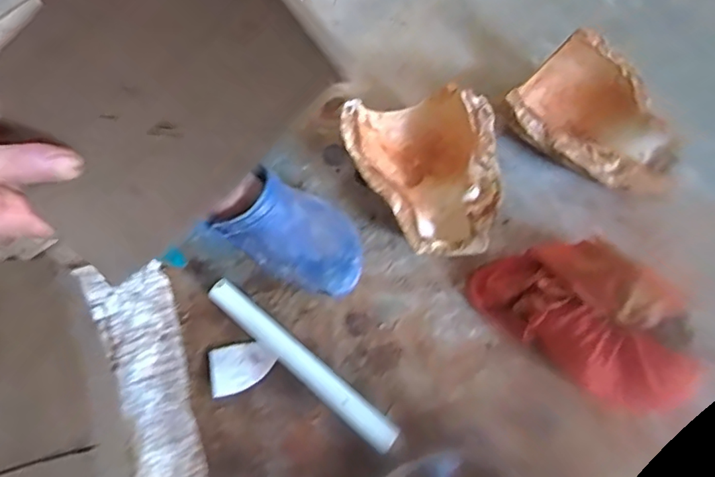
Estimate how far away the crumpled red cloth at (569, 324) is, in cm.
57.2
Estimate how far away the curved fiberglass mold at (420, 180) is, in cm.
69.7
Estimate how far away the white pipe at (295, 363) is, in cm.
60.8
